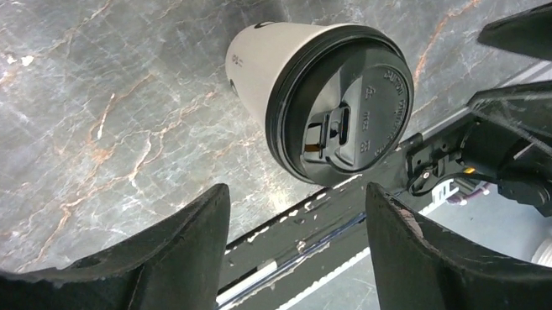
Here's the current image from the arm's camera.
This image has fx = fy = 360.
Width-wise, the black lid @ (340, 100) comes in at 86 millimetres.
